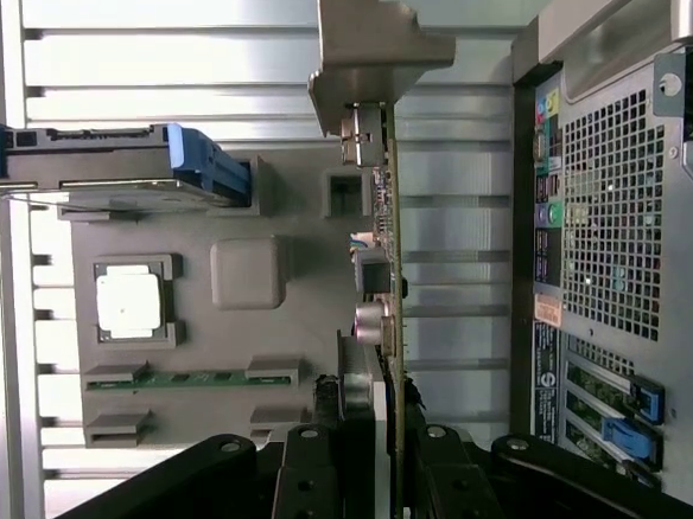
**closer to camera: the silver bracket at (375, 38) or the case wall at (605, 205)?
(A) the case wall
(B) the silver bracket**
(B) the silver bracket

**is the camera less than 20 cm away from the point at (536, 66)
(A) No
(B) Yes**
(A) No

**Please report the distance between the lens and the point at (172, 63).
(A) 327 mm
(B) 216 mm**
(A) 327 mm

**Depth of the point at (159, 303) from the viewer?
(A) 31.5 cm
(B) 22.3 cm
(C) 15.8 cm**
(A) 31.5 cm

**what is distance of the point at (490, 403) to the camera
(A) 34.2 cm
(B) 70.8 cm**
(A) 34.2 cm

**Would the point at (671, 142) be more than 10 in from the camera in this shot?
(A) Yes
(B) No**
(B) No

